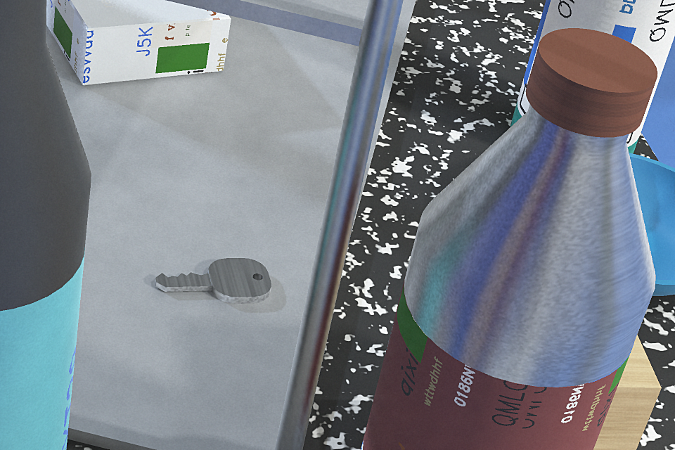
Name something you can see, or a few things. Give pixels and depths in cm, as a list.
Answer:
- key (224, 281): 57.9 cm

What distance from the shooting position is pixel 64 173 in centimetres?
38.0

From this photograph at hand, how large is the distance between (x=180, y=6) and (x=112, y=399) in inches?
9.09

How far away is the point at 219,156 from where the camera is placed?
0.651m

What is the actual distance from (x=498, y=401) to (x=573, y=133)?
7.5cm

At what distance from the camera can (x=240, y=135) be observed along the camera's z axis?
0.667 metres

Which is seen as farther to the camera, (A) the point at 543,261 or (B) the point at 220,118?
(B) the point at 220,118

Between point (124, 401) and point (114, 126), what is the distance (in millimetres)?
170

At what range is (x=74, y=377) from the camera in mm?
528

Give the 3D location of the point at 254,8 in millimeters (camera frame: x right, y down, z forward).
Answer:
(-22, -58, 406)

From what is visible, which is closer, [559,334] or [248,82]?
[559,334]

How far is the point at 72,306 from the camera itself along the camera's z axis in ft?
1.342

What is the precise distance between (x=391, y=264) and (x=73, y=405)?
0.523ft

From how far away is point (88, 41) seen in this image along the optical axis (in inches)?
26.10

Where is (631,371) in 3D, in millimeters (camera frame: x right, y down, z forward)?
(98, 49, 502)

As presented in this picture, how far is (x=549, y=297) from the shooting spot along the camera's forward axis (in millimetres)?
380

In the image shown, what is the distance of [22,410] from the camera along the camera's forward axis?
411mm

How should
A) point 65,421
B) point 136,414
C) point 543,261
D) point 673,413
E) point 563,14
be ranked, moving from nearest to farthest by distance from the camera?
point 543,261
point 65,421
point 136,414
point 673,413
point 563,14
